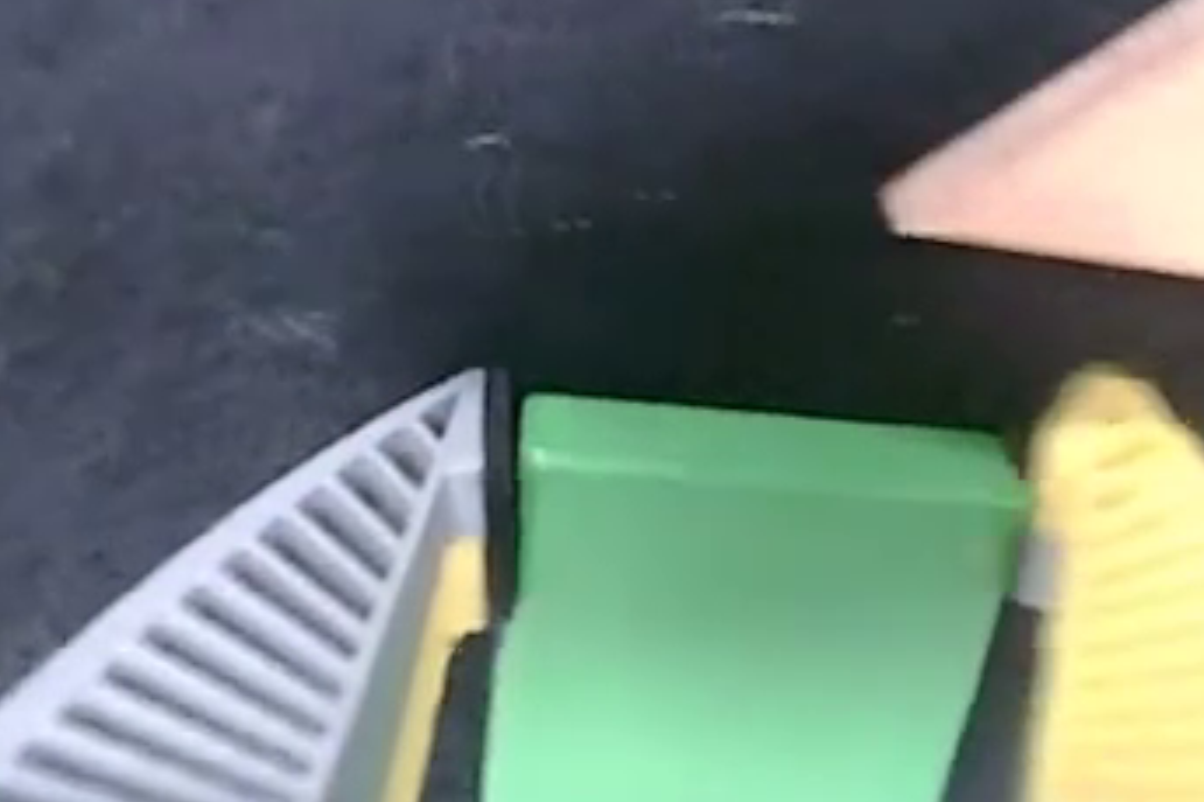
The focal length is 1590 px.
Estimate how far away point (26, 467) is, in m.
0.114
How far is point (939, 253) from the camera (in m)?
0.106
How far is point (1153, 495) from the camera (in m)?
0.104
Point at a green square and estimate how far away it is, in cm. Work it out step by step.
Position in the image: (754, 618)
Edges: (515, 608), (986, 649)
Apparent size = √((986 − 515)² + (649 − 608)²) = 473 px
Actual size ≈ 3.2 cm
Depth = focal length × actual size ÷ apparent size = 1590 × 3.2 ÷ 473 = 10.8 cm
